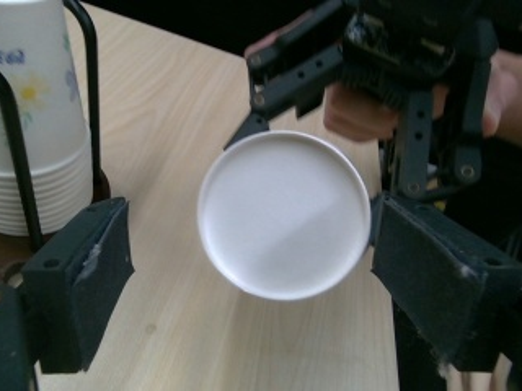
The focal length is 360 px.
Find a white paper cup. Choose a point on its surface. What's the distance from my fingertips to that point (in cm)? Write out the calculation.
Where the fingertips would meet: at (249, 219), depth ~ 11.4 cm
White paper cup: at (284, 202), depth ~ 11.2 cm
Ahead = object depth - fingertip depth = 11.2 - 11.4 = -0.2 cm
Right of the fingertips ~ 1.1 cm
Down from the fingertips ~ -0.5 cm
Total distance = sqrt(ahead**2 + right**2 + down**2) = sqrt((-0.2)**2 + 1.1**2 + (-0.5)**2) = 1.2 cm
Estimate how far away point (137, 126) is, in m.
0.33
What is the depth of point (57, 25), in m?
0.15
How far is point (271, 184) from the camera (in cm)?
11.3
